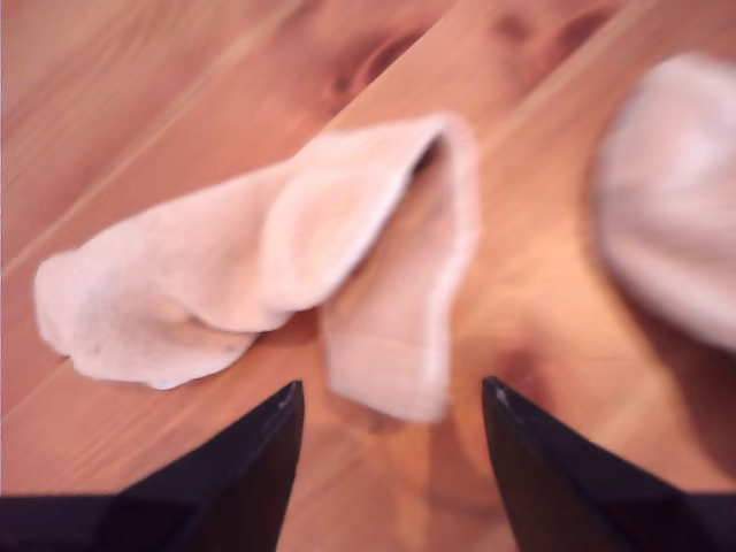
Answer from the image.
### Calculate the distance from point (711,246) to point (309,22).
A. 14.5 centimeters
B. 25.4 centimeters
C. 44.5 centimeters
A.

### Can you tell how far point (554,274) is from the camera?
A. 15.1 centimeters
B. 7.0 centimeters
A.

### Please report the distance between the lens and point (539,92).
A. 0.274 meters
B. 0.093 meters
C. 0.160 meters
C.

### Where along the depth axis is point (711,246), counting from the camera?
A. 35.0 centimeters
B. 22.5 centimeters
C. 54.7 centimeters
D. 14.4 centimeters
D.

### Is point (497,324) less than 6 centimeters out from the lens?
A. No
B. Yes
A.

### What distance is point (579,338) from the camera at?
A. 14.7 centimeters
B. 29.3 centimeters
A.

